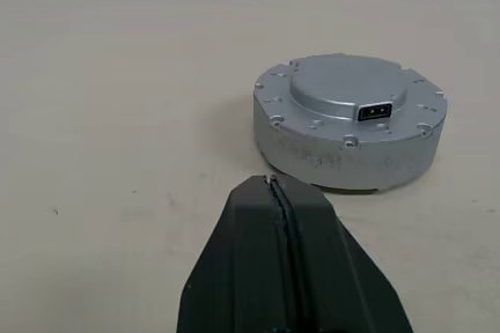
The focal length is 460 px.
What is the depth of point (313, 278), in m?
0.063
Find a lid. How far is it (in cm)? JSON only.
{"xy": [330, 83], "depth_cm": 20.7}
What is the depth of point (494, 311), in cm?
14.5
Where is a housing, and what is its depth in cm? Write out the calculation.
Pixel: (347, 155)
Edge pixels: (253, 110), (440, 134)
Span in pixels = sqrt((440 - 253)**2 + (134 - 110)**2) = 189 px
Real span ~ 8.2 cm
Depth = focal length * real span / span in pixels = 460 * 8.2 / 189 = 20.0 cm
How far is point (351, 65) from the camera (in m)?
0.221
